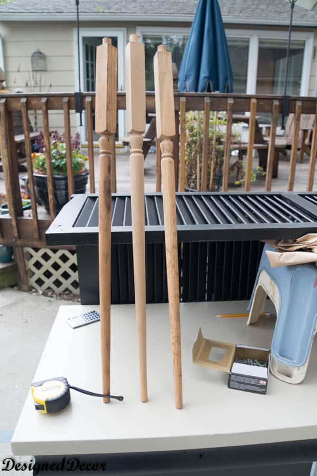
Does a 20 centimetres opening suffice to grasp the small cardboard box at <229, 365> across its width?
yes
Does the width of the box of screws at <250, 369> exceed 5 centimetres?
yes
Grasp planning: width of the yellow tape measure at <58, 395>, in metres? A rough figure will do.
roughly 0.08 metres
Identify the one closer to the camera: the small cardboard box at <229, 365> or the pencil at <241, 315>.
the small cardboard box
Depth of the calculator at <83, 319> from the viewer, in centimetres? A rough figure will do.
roughly 178 centimetres
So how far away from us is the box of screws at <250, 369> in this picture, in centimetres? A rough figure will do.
roughly 151 centimetres
